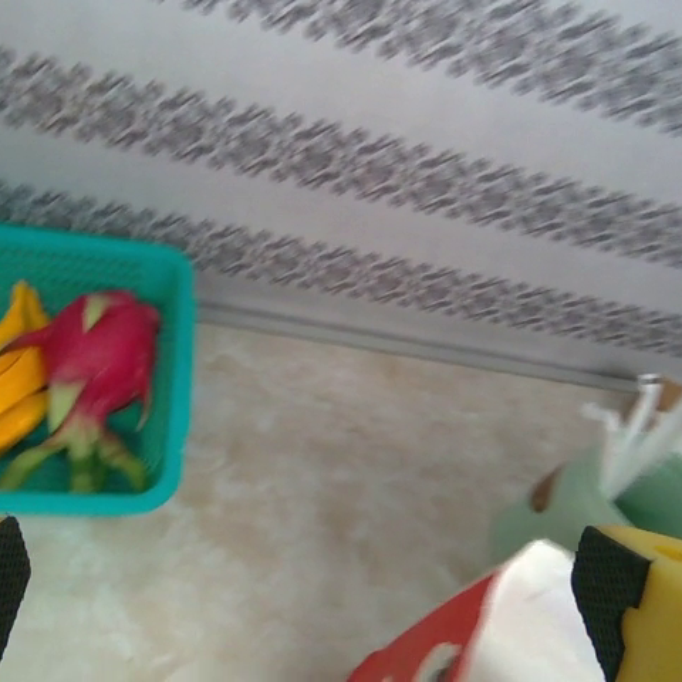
[INFO] the basket @ x=171, y=384 forward offset from the fingertips along the gripper's pointing direction: 0.32 m
[INFO] sideways offset of the basket @ x=171, y=384 from fingertips: left 0.10 m
